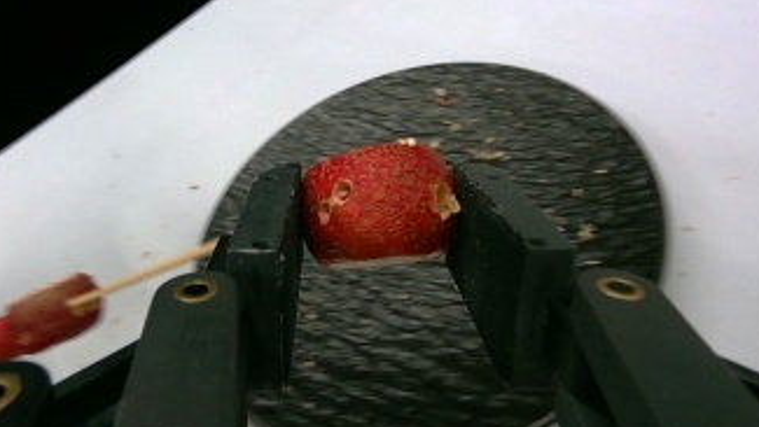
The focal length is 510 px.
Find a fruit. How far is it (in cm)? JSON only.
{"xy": [379, 192], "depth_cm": 9.2}
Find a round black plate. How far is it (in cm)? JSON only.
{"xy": [393, 372], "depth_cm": 18.9}
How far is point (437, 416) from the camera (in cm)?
16.7
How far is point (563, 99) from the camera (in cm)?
24.0
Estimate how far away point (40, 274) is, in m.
0.34
